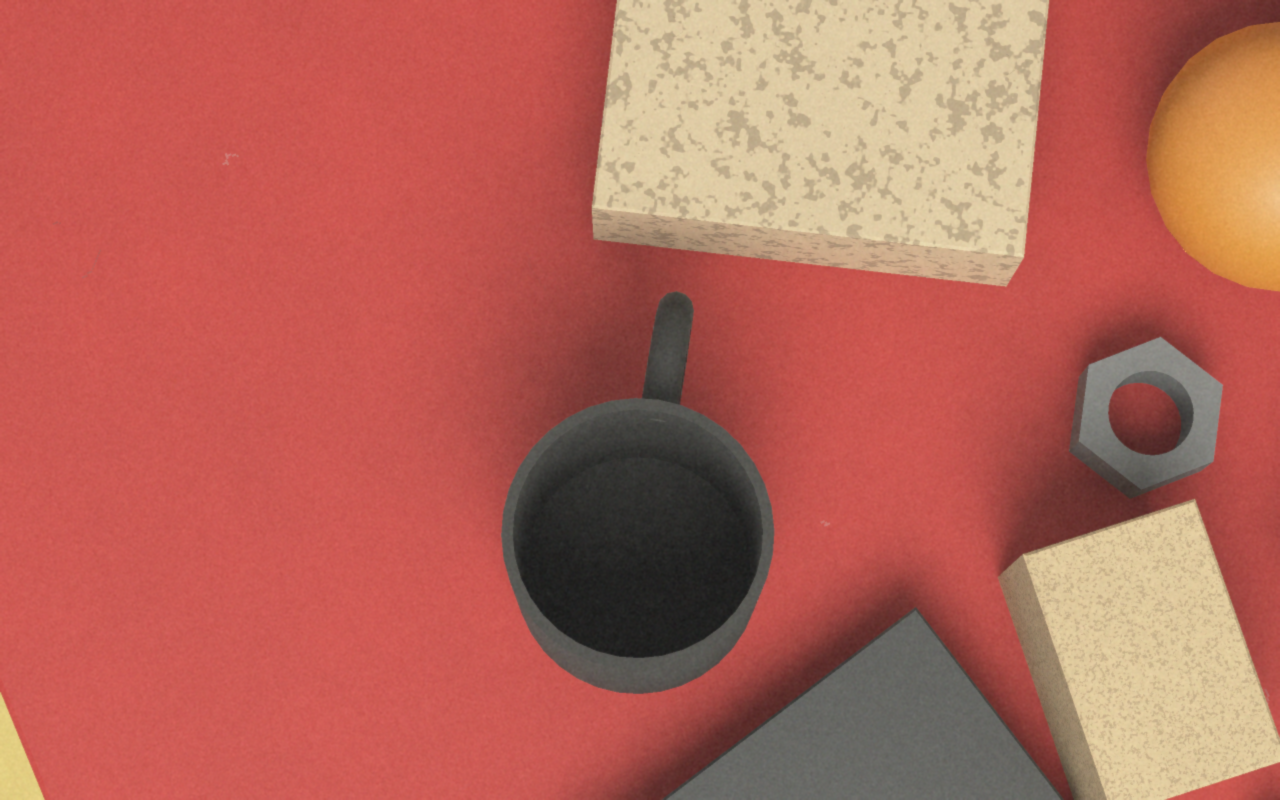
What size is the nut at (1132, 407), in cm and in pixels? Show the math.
Real size ≈ 4.4 cm
Endpoints: (1084, 370), (1206, 465)
Size in pixels = √((1206 - 1084)² + (465 - 370)²) = 155 px
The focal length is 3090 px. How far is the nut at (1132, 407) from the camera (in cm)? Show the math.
Depth = focal length × real size / size in pixels = 3090 × 4.4 / 155 = 87.7 cm
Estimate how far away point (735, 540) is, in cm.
88.6
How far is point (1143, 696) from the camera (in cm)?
82.4
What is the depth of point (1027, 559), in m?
0.830
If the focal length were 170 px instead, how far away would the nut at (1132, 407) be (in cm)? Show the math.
Depth = focal length × real size / size in pixels = 170 × 4.4 / 155 = 4.8 cm
